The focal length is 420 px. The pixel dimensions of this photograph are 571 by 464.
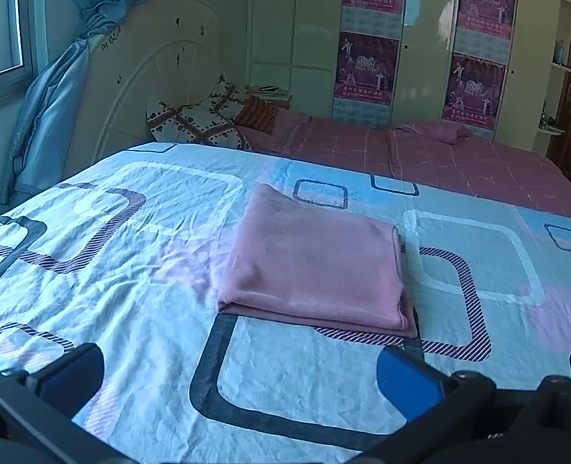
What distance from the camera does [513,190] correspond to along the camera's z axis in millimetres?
1600

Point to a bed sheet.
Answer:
(117, 272)

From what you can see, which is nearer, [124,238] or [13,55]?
[124,238]

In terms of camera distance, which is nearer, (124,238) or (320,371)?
(320,371)

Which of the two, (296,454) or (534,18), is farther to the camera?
(534,18)

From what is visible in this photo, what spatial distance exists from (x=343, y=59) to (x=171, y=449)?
267.8 centimetres

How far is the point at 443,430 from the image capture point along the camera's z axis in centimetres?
7.1

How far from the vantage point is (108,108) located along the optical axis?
1176 mm

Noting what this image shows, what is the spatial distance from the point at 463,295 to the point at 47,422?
24.32 inches

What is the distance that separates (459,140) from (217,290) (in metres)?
1.933

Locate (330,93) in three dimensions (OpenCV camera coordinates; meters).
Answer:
(0.313, -0.930, 2.734)

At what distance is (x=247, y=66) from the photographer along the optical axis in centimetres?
272.9

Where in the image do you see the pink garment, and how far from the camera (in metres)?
(318, 269), 0.550 metres

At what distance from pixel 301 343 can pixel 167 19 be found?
139.5 cm

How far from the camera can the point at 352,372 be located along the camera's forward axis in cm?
45.0

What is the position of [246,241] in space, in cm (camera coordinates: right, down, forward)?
(-5.3, 1.3, 57.2)

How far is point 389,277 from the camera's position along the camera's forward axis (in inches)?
21.43

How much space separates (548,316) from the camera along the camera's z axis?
0.558 meters

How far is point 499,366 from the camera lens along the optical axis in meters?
0.466
